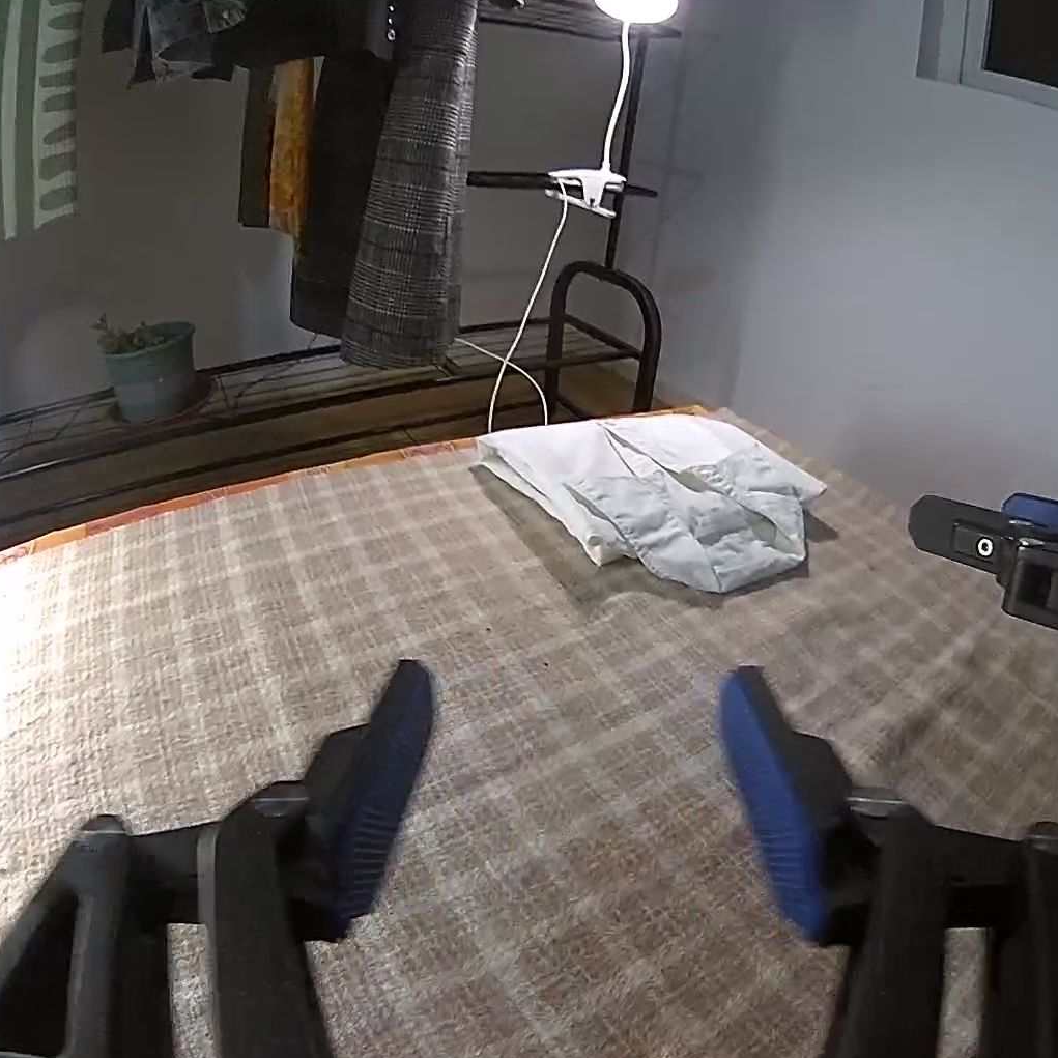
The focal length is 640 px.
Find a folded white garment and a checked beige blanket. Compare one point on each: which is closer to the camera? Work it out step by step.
Folded white garment: pixel (664, 504), depth ~ 47.8 cm
Checked beige blanket: pixel (260, 649), depth ~ 30.6 cm
Comparison: 30.6 < 47.8
Answer: checked beige blanket
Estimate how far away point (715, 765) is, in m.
0.287
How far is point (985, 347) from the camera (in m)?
0.813
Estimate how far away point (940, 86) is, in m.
0.704
